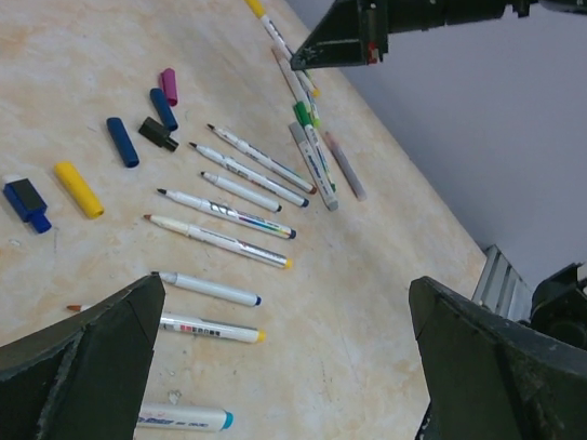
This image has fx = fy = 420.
the spot at pixel (x=152, y=267)-the spot at pixel (x=383, y=356) closer to camera = the spot at pixel (x=152, y=267)
deeper object, the spot at pixel (x=503, y=188) vs the spot at pixel (x=453, y=258) = the spot at pixel (x=503, y=188)
range to the spot at pixel (x=158, y=17) = 0.46 meters
depth at the spot at pixel (x=109, y=364) = 0.10 meters
the spot at pixel (x=158, y=77) depth estimate = 0.41 meters
Distance (the spot at pixel (x=453, y=258), the spot at pixel (x=158, y=17)) = 0.50 meters
